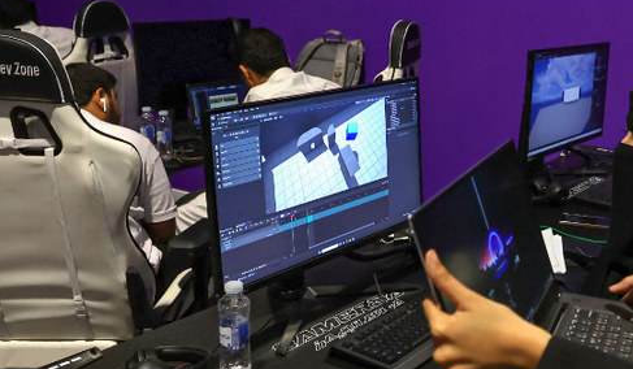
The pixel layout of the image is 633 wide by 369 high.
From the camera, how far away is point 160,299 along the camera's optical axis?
248cm

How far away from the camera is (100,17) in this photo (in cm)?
420

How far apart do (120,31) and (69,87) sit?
2.41 meters

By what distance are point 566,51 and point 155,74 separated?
7.29 ft

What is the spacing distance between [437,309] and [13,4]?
4855 mm

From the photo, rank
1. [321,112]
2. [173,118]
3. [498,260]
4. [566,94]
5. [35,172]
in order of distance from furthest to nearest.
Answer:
[173,118] → [566,94] → [35,172] → [321,112] → [498,260]

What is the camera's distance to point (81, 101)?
2.97m

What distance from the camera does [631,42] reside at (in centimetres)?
378

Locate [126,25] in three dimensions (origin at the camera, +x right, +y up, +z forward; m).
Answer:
(-1.08, 0.90, 4.40)

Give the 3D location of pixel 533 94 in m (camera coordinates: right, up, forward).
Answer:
(0.77, 0.32, 2.73)

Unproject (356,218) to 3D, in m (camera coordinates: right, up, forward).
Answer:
(0.10, -0.08, 1.88)

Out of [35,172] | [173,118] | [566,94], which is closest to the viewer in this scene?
[35,172]

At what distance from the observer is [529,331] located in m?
1.02

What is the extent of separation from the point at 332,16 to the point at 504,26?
1130mm

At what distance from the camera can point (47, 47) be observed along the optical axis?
206 cm

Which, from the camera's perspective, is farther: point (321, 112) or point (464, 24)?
point (464, 24)

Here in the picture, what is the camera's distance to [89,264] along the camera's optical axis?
7.31ft

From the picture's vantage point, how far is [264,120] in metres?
1.63

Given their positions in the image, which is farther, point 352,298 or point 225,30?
point 225,30

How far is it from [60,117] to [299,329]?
2.92 ft

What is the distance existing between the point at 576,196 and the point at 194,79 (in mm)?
2383

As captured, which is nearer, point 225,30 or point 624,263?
point 624,263

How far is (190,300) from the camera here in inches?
98.6
